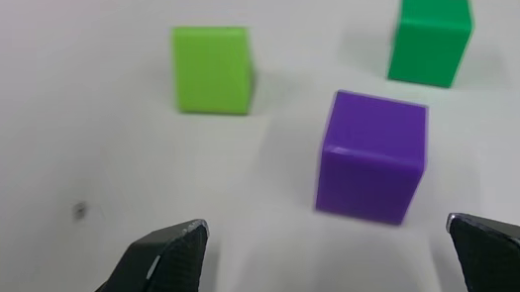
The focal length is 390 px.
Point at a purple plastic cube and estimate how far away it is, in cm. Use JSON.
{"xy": [373, 154], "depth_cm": 10.8}
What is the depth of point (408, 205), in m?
0.118
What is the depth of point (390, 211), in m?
0.121
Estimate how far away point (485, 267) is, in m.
0.085
